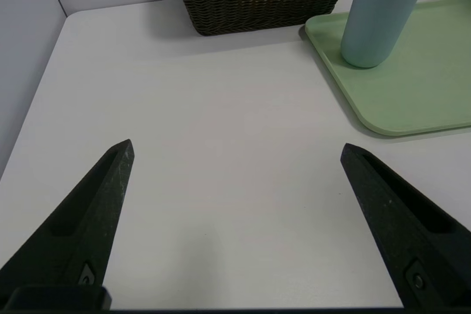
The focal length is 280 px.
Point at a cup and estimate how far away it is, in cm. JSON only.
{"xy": [374, 30], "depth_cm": 34.7}
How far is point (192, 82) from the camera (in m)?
0.407
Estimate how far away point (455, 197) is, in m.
0.270
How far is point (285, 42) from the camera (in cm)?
45.2
